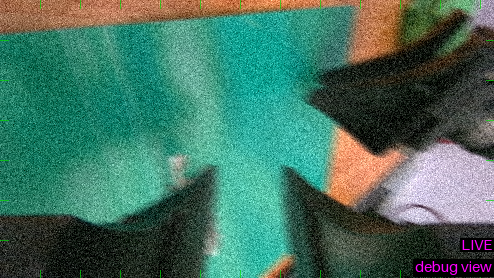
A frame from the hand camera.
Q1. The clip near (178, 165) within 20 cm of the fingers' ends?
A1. Yes

